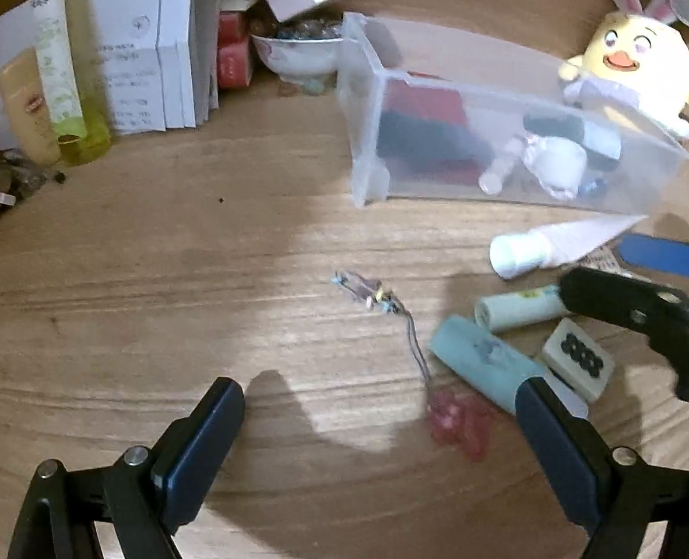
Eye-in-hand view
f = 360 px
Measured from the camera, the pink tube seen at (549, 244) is 16.5cm away.
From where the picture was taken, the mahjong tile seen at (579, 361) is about 12.2cm away.
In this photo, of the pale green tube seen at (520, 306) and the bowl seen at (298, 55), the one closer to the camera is the pale green tube.
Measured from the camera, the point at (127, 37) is 17.5cm away.
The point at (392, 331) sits 14.8cm from the camera.
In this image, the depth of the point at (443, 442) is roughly 11.8cm.
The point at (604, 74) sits 28.0cm from the camera.
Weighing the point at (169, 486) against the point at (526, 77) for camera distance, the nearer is the point at (169, 486).
